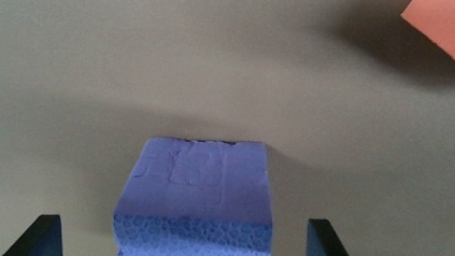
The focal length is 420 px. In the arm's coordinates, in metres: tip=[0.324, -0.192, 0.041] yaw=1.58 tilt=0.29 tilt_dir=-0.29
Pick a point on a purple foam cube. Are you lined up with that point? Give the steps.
Purple foam cube: at (194, 211)
Where the gripper would land: (184, 239)
Offset right in the image: about 0.004 m
Offset up in the image: about 0.016 m
Image right, in the arm's axes = (cos(yaw), sin(yaw)) = (cos(1.58), sin(1.58)) = (-0.009, 1.000)
Image up, in the arm's axes = (-sin(yaw), cos(yaw)) = (-1.000, -0.009)
Move = offset right * image right + offset up * image up = 0.004 * (-0.009, 1.000) + 0.016 * (-1.000, -0.009) = (-0.016, 0.004) m
New position = tip + move = (0.324, -0.192) + (-0.016, 0.004) = (0.308, -0.188) m
Length of the move = sqrt((-0.016)^2 + 0.004^2) = 0.016 m
Lined up (within 0.02 m)? 0.016 < 0.02, so yes
